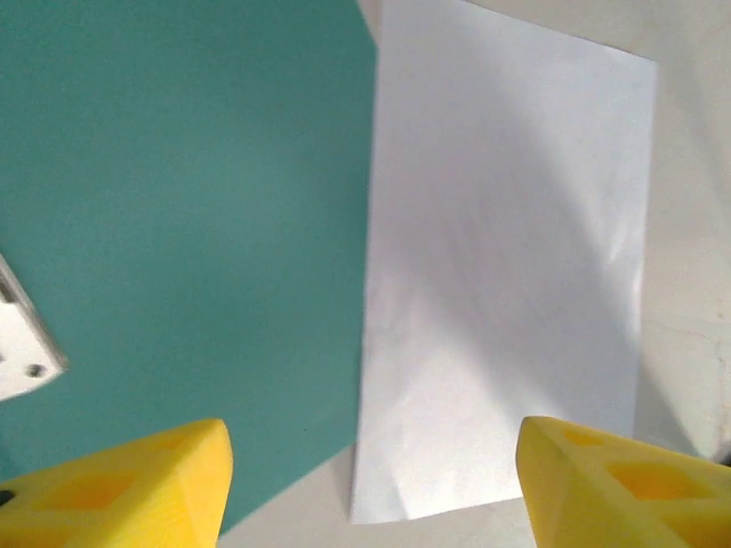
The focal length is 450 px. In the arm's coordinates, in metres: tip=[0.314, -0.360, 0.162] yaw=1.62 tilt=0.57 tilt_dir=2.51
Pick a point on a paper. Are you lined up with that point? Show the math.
Paper: at (511, 154)
Spot straight below the gripper: (266, 341)
Error right in the picture ~ 0.147 m
Error up in the picture ~ 0.104 m
Picture right, in the arm's axes = (cos(yaw), sin(yaw)) = (cos(1.62), sin(1.62)) = (-0.049, 0.999)
Picture up, in the arm's axes = (-sin(yaw), cos(yaw)) = (-0.999, -0.049)
Move = error right * picture right + error up * picture up = 0.147 * (-0.049, 0.999) + 0.104 * (-0.999, -0.049) = (-0.111, 0.142) m
Goal = tip + move = (0.314, -0.360) + (-0.111, 0.142) = (0.203, -0.218) m
Length of the move = sqrt((-0.111)**2 + 0.142**2) = 0.180 m
Lined up (within 0.02 m)? 0.180 >= 0.02, so no
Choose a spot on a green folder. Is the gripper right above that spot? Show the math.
Green folder: at (186, 139)
Spot straight below the gripper: (266, 341)
Error right in the picture ~ -0.035 m
Error up in the picture ~ 0.096 m
Picture right, in the arm's axes = (cos(yaw), sin(yaw)) = (cos(1.62), sin(1.62)) = (-0.049, 0.999)
Picture up, in the arm's axes = (-sin(yaw), cos(yaw)) = (-0.999, -0.049)
Move = error right * picture right + error up * picture up = -0.035 * (-0.049, 0.999) + 0.096 * (-0.999, -0.049) = (-0.094, -0.040) m
Goal = tip + move = (0.314, -0.360) + (-0.094, -0.040) = (0.220, -0.400) m
Length of the move = sqrt((-0.094)**2 + (-0.040)**2) = 0.102 m
Lined up (within 0.02 m)? 0.102 >= 0.02, so no
